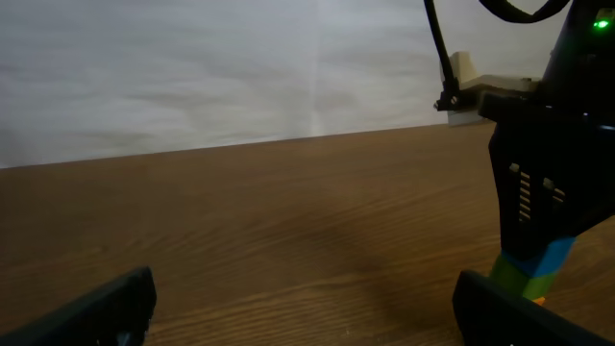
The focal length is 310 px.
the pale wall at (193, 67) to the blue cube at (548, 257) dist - 55 centimeters
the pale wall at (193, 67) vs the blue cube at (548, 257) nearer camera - The blue cube
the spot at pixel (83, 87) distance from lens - 51 centimeters
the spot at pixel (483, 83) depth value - 21 centimeters
